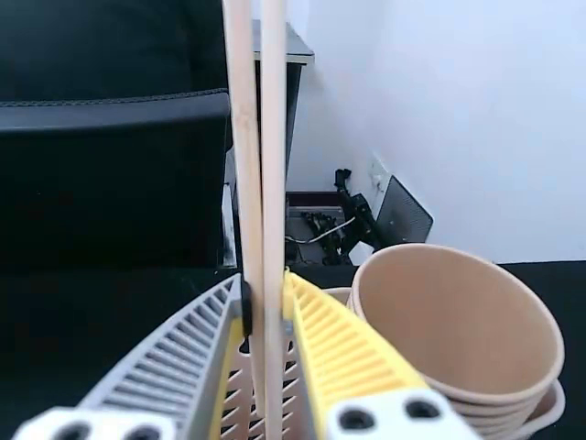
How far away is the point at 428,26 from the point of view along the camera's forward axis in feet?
4.365

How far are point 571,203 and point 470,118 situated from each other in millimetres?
391

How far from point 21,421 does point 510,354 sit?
30.2cm

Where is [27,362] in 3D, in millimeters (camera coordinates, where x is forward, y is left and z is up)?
(314, 192, -111)

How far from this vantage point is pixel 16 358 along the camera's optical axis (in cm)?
31.6

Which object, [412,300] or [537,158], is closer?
[412,300]

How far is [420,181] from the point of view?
139.4 centimetres

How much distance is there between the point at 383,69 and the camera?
162.2cm

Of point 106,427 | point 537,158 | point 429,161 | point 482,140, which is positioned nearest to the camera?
point 106,427

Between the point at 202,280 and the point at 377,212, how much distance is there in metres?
1.386

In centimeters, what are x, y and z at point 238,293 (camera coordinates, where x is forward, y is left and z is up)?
(11.4, 1.2, -2.2)

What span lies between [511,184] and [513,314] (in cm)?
96.2

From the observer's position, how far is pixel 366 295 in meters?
0.184

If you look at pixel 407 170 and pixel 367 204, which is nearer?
pixel 407 170

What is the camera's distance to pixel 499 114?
1.047 meters

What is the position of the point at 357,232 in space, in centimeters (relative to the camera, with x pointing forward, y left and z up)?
(177.3, -31.7, -7.6)

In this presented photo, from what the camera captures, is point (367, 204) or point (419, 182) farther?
point (367, 204)

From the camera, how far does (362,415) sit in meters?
0.074

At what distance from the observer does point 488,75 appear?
1.082m

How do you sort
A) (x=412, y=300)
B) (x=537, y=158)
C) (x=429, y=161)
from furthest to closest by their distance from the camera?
(x=429, y=161) → (x=537, y=158) → (x=412, y=300)

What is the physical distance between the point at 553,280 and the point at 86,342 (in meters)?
0.483

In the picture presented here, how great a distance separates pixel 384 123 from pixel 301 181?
58.3 cm

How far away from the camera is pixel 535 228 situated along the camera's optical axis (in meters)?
0.944
